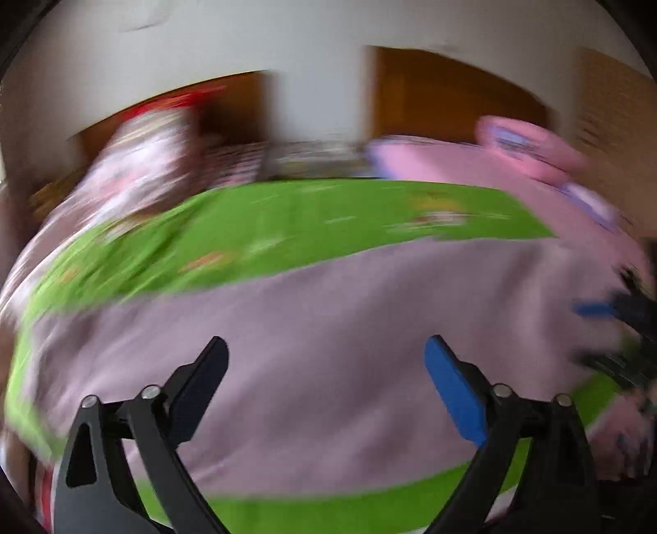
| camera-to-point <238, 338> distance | 21.7 centimeters |
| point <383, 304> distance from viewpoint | 24.2 centimeters |
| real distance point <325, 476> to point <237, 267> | 28.0 centimeters |
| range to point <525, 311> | 26.0 centimeters |
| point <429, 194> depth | 52.6 centimeters |
